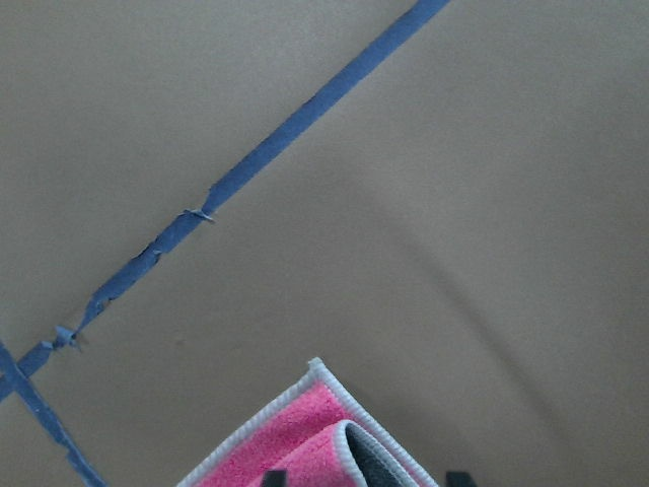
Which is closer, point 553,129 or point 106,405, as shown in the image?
point 553,129

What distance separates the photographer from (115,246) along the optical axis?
0.776ft

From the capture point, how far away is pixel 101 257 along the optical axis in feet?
0.78

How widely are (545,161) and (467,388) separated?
0.358 feet

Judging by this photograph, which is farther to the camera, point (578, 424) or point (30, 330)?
point (30, 330)

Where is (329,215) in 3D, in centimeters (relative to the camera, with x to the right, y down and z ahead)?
(0.2, -1.3, 22.4)

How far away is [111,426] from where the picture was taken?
9.25 inches

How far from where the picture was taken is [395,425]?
219 millimetres

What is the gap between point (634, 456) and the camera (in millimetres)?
206

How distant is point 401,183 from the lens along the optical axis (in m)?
0.22

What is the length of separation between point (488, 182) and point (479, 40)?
0.218ft

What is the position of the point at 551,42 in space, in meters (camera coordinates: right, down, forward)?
(0.103, -0.091, 0.214)

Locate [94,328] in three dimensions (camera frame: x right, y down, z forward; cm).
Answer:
(-11.7, 4.4, 23.7)

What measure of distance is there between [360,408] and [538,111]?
160 mm

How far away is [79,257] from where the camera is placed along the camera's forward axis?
0.783 feet

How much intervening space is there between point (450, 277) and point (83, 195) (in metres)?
0.19

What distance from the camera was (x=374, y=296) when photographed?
0.22 m

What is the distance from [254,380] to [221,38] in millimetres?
169

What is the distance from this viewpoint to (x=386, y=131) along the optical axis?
0.22 metres

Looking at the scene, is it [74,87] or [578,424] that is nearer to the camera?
[578,424]

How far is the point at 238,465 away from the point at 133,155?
0.16 m
